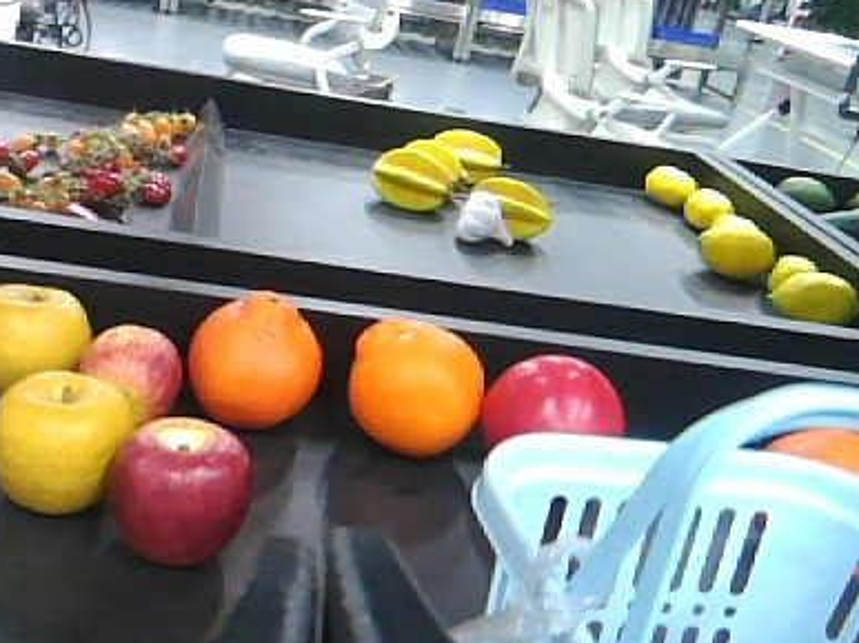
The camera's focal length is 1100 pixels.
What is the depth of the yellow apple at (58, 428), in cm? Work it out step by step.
True size ≈ 7.9 cm
Edges: (22, 503), (84, 376)
Size in pixels = √((84 - 22)² + (503 - 376)²) = 141 px
Distance from the camera = focal length × true size / size in pixels = 1100 × 7.9 / 141 = 61.6 cm
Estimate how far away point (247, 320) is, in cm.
73.3
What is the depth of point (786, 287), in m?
1.17
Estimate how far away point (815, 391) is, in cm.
31.9
